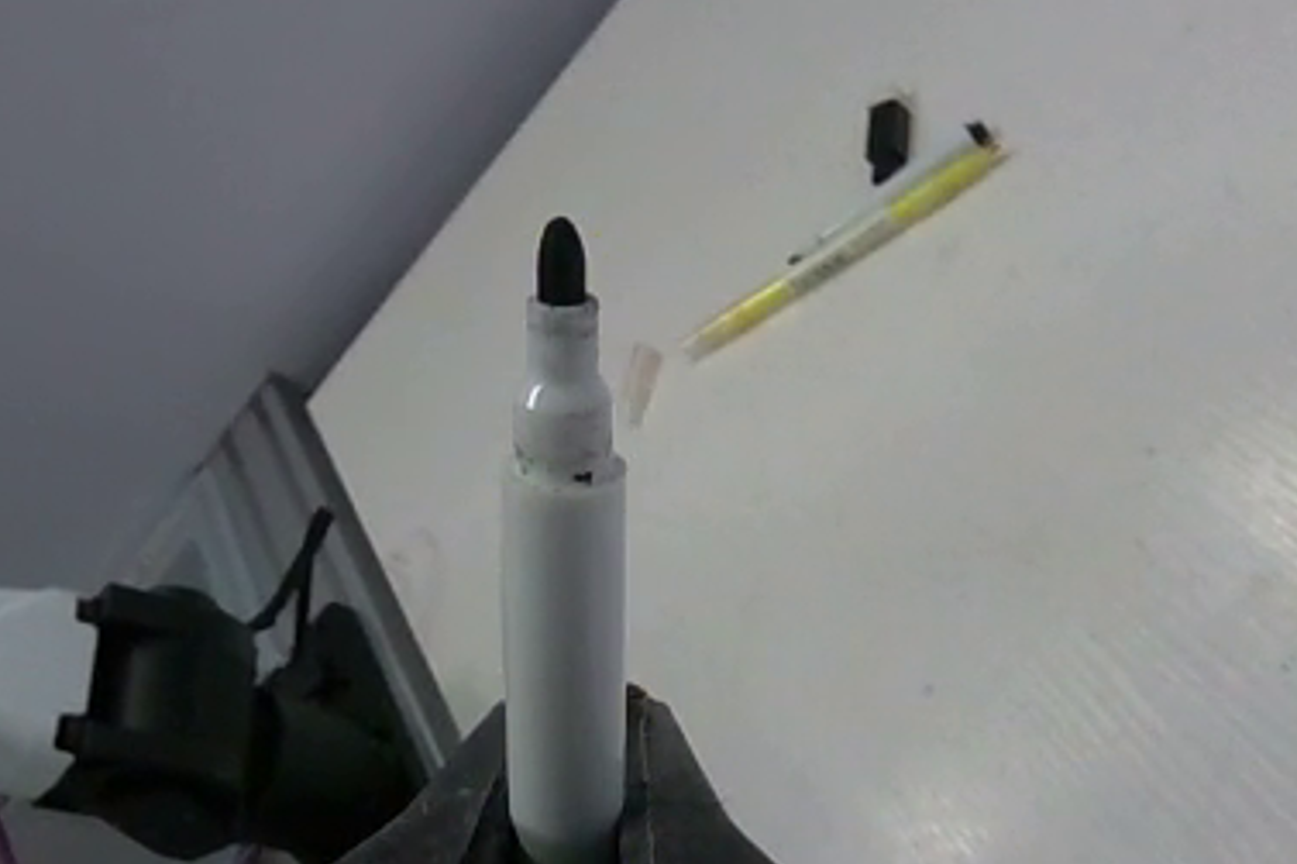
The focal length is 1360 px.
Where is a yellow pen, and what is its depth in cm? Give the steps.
Position in the image: (971, 156)
Edge pixels: (699, 357), (995, 138)
Span in the image = sqrt((995 - 699)**2 + (357 - 138)**2) = 368 px
True span ~ 14.0 cm
Depth = focal length * true span / span in the image = 1360 * 14.0 / 368 = 51.7 cm
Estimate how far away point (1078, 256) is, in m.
0.45
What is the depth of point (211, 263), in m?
0.73
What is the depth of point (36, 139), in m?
0.66
